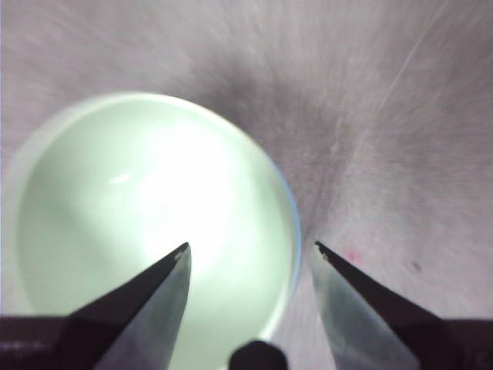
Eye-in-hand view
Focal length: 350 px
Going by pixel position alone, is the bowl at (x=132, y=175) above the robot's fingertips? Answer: Yes.
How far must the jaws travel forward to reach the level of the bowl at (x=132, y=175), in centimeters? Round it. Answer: Something like 9 centimeters.
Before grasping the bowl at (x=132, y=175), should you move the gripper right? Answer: No
